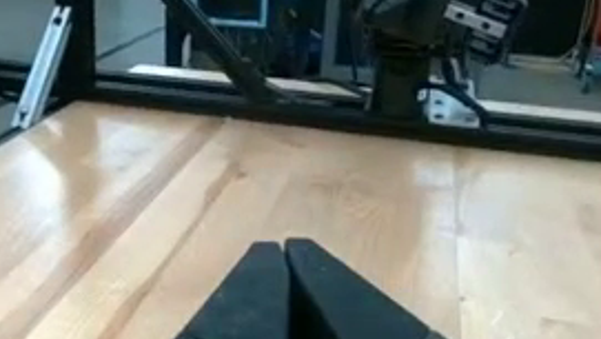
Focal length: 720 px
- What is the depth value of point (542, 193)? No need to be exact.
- 0.65 m
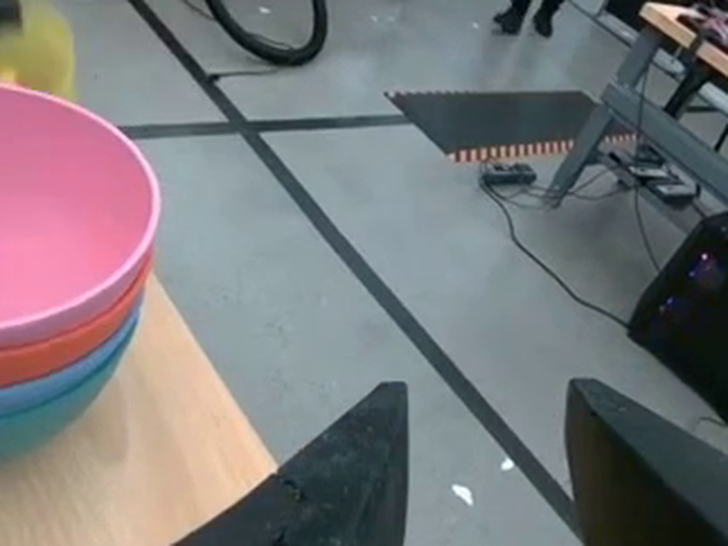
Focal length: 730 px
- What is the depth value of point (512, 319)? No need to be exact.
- 2.21 m
